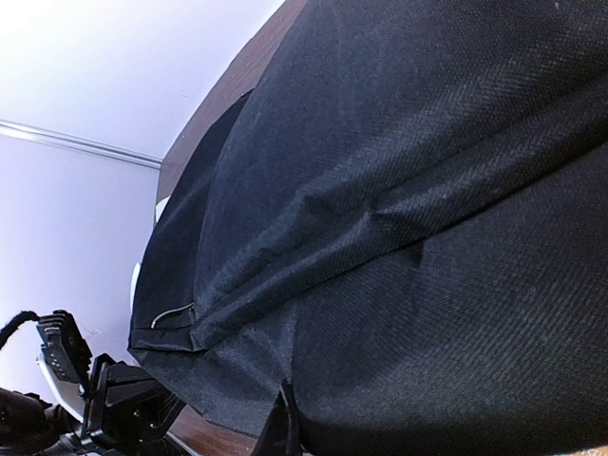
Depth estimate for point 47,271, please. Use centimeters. It's about 61.9 cm away.
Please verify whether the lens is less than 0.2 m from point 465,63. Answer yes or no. yes
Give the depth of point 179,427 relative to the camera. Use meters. Its depth is about 0.488 m.
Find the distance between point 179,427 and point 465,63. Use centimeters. Straight line: 65.5 cm.
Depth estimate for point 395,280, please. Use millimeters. Depth: 87 mm.
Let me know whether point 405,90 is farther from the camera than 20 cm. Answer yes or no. no
